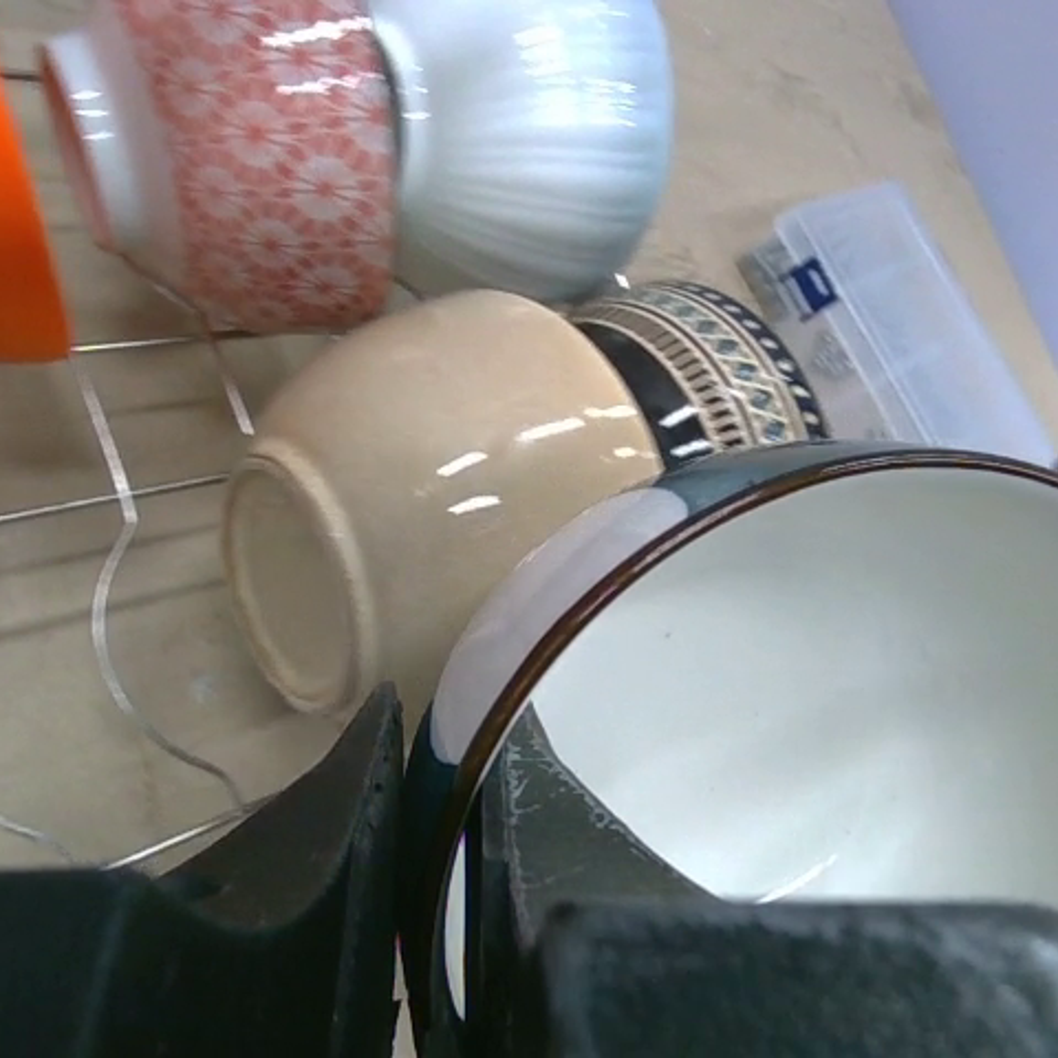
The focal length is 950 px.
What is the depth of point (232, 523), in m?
0.217
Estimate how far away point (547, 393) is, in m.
0.192
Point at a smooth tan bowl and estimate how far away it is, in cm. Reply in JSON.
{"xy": [457, 428], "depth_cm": 18.6}
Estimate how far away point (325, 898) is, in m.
0.072
